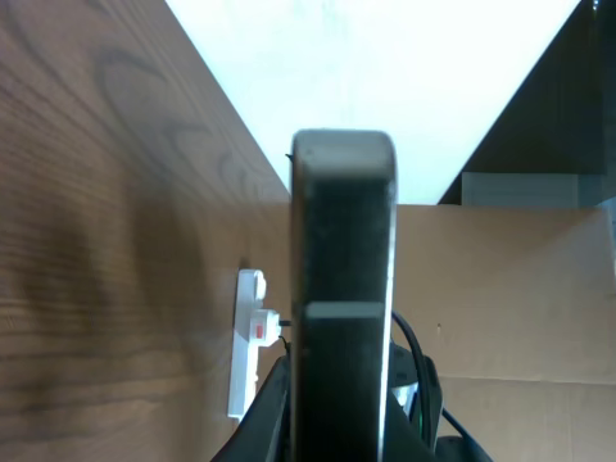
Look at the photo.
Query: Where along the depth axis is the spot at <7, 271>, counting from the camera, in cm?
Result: Close to 22.1 cm.
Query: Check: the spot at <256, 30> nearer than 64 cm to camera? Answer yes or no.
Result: Yes
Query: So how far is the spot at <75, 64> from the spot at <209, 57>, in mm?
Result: It's about 212 mm.
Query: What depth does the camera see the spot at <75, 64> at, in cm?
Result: 26.3 cm.
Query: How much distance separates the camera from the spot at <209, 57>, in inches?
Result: Its depth is about 17.9 in.
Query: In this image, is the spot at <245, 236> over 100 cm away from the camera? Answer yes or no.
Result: No
